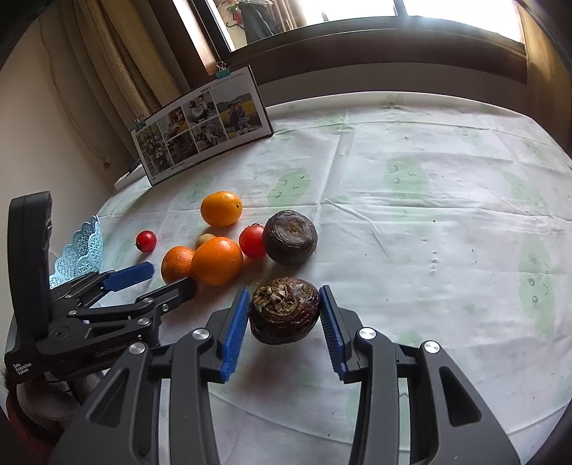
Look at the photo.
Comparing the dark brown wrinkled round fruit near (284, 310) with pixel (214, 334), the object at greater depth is the dark brown wrinkled round fruit near (284, 310).
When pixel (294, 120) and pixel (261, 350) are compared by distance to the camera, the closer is pixel (261, 350).
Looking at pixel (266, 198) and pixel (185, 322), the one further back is pixel (266, 198).
